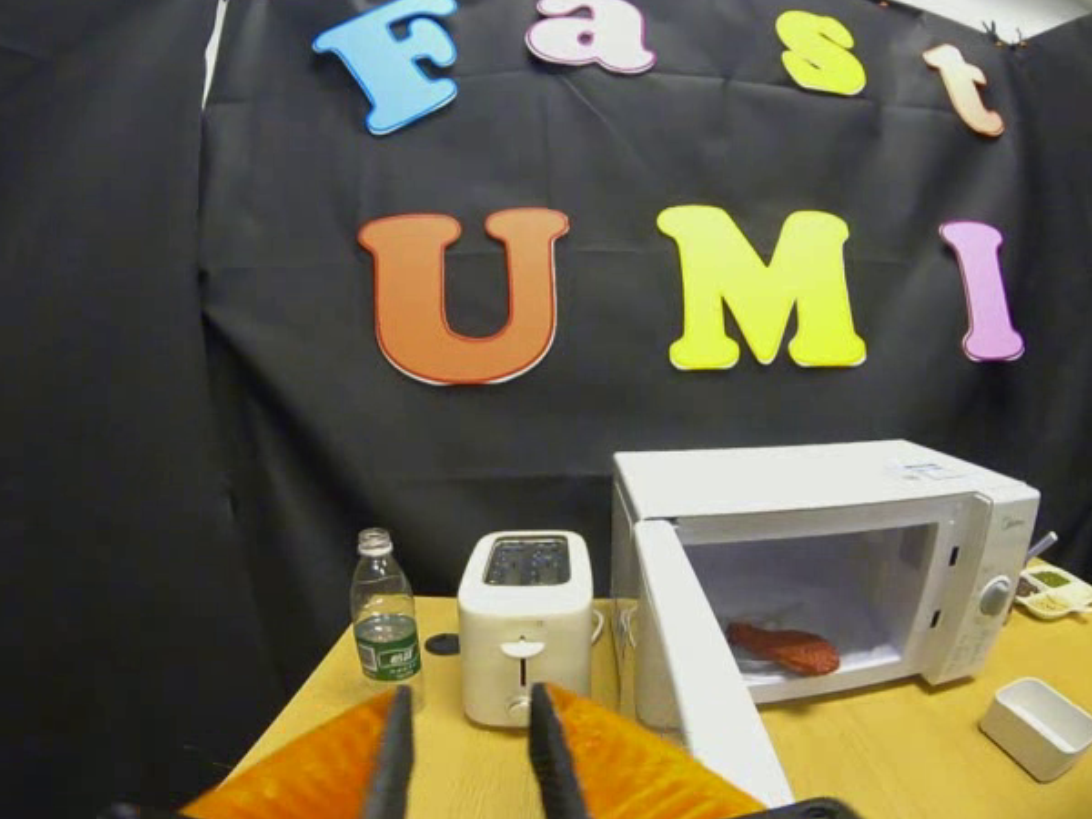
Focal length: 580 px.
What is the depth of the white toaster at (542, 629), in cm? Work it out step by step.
Real size ≈ 11.6 cm
Edge pixels: (458, 633), (595, 628)
Size in pixels = √((595 − 458)² + (633 − 628)²) = 137 px
Distance from the camera = focal length × real size ÷ size in pixels = 580 × 11.6 ÷ 137 = 49.1 cm
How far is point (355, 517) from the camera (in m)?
0.857
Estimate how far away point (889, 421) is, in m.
0.807
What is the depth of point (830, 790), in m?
0.321
